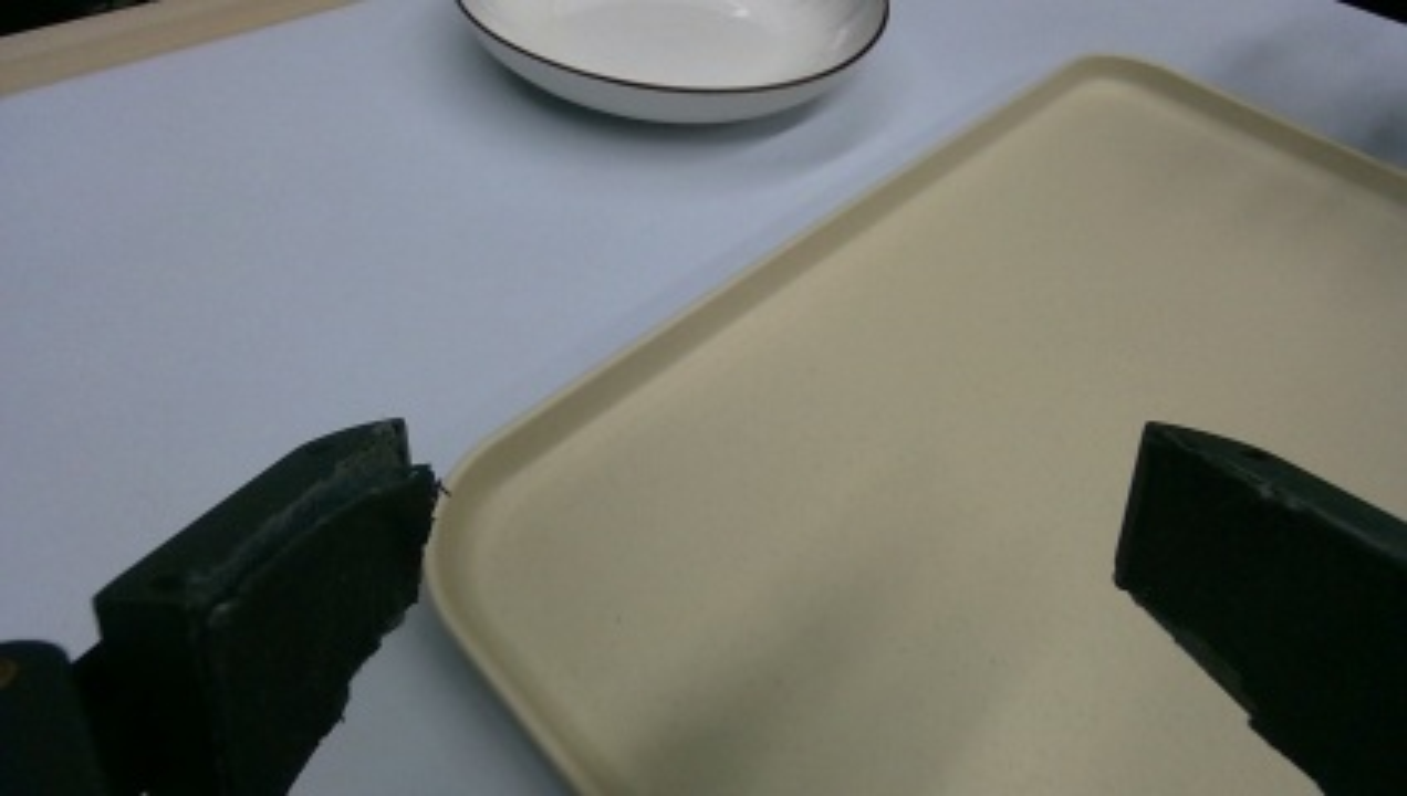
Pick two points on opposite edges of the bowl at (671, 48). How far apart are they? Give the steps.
Real span ≈ 13.8 cm
Edge pixels: (499, 63), (861, 63)
Apparent span = 861 - 499 = 362 px
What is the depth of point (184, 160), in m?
0.261
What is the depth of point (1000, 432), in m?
0.212
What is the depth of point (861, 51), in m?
0.285
